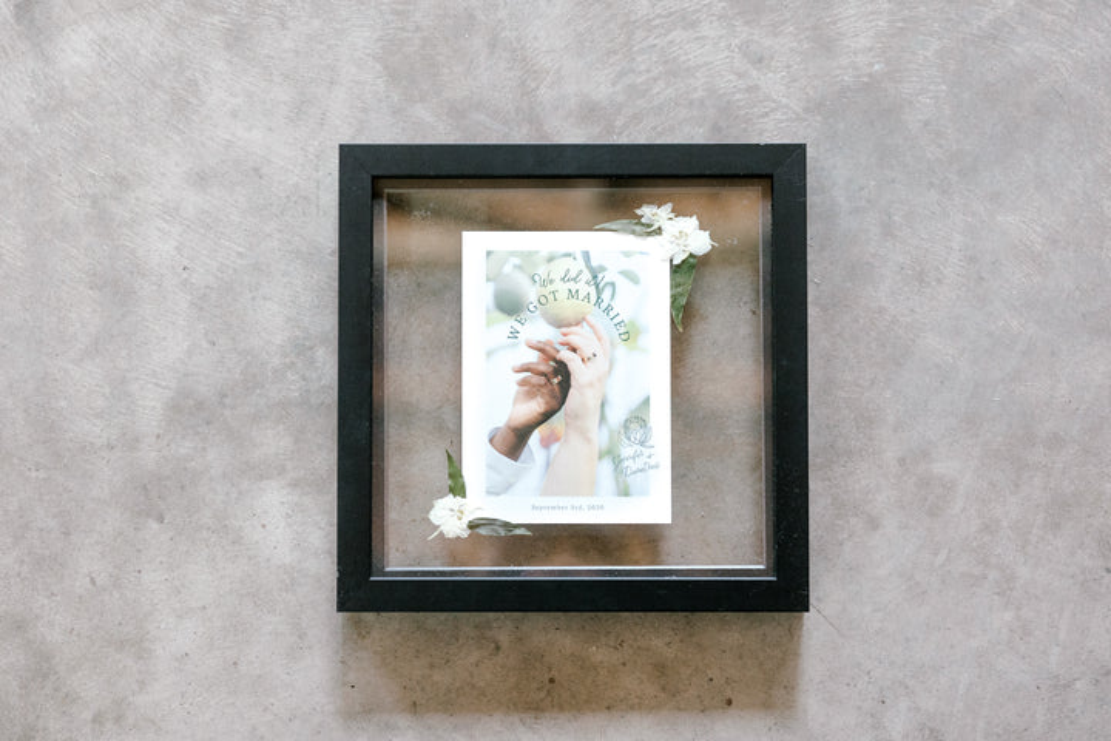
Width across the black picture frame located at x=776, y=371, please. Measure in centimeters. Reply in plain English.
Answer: The estimated width of the black picture frame located at x=776, y=371 is 28.5 cm.
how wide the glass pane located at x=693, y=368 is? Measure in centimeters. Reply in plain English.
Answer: From the image, the width of the glass pane located at x=693, y=368 is estimated at 24.9 cm.
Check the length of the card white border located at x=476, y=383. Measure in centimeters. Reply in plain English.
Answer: End to end, the card white border located at x=476, y=383 spans about 18.0 cm.
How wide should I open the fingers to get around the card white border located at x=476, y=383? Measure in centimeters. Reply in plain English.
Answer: The width across the card white border located at x=476, y=383 works out to 12.8 cm.
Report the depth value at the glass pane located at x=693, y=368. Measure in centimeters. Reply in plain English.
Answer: The distance from the camera to the glass pane located at x=693, y=368 is 61.9 cm.
